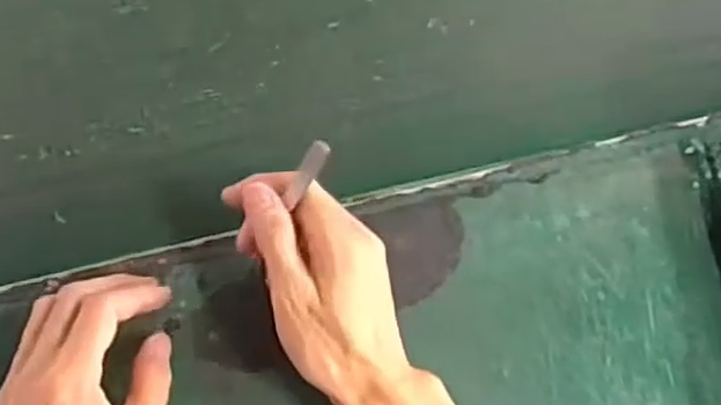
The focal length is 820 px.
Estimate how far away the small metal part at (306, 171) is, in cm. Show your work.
Endpoints: (327, 141), (285, 206)
Real span ≈ 3.9 cm
Span in pixels = √((327 − 285)² + (206 − 141)²) = 77 px
Depth = focal length × real span ÷ span in pixels = 820 × 3.9 ÷ 77 = 41.5 cm
